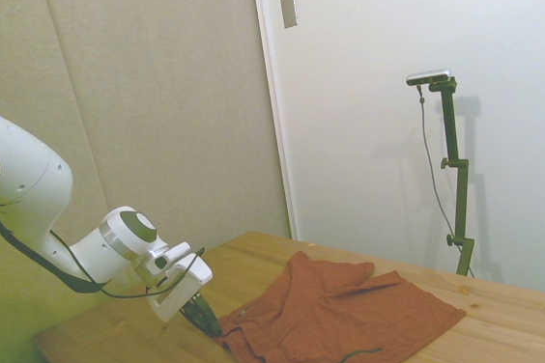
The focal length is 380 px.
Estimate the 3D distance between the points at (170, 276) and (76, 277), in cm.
17.4
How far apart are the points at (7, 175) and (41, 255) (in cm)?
19.4
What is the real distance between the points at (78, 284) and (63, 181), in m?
0.242
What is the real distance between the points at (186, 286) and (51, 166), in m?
0.365
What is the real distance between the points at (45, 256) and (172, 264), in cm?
22.2
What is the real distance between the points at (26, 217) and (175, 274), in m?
0.319
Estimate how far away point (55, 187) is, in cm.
55.5
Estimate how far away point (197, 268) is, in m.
0.788
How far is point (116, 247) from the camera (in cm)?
72.4
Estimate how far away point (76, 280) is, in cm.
70.5
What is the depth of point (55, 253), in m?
0.651
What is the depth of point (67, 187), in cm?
57.6
